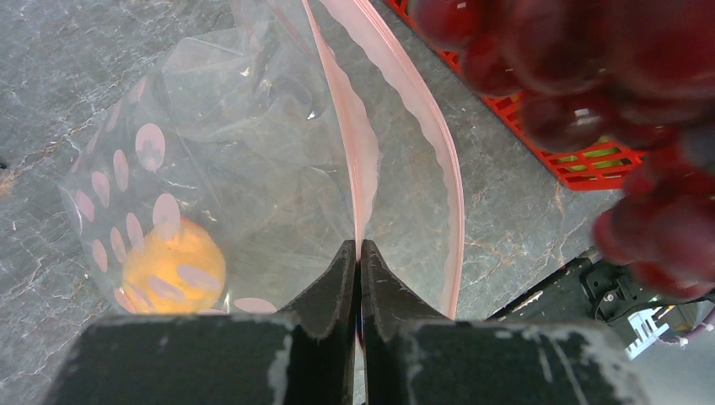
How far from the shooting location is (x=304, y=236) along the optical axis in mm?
346

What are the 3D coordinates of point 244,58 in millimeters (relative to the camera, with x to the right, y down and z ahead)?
(-114, -139, 348)

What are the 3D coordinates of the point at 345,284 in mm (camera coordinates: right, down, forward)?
(-5, 22, 100)

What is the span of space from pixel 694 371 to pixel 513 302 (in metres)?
0.261

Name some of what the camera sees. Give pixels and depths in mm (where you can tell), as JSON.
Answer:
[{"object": "orange", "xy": [173, 266], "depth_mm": 323}, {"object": "pink zipper", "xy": [365, 160]}, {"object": "clear dotted zip-top bag", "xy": [212, 170]}]

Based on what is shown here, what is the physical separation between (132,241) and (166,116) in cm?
12.0

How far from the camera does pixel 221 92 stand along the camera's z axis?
347 millimetres

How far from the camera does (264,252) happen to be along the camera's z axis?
344 millimetres

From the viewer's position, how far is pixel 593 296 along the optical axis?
16.63 inches

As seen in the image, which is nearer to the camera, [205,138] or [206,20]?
[205,138]

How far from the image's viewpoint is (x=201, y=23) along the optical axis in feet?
1.217

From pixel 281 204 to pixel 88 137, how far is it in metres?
0.188

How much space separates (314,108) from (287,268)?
150 mm

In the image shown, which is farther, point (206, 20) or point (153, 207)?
point (206, 20)

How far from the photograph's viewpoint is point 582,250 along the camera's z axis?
43.6cm

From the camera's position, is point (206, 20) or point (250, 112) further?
point (206, 20)

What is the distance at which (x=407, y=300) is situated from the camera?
0.088 m

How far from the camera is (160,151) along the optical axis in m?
0.340
